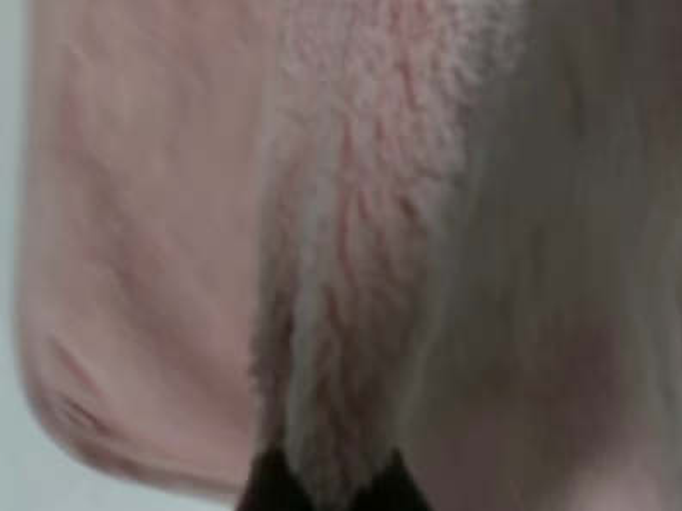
(1) Which sits closer to the camera, the surface at (104, 257) or the surface at (605, 128), in this frame?
Solution: Should be the surface at (605, 128).
(2) What depth does the camera see the surface at (52, 432) at in mm?
Solution: It's about 280 mm away.
(3) Checking: how far is the surface at (38, 33) from the surface at (52, 432) in mm?
Solution: Somewhere around 106 mm.
(4) Tell me the distance from the viewpoint to the surface at (241, 171). (Unit: mm)
Solution: Depth: 250 mm.
(5) I want to know how far the surface at (99, 499) is from the camera. (Unit: mm)
Solution: It's about 284 mm away.
(6) depth from camera for the surface at (38, 33)
(Unit: mm)
Solution: Roughly 265 mm.
(7) Give me the range from the camera to the surface at (24, 234). (Unit: mm)
Solution: That's 274 mm.
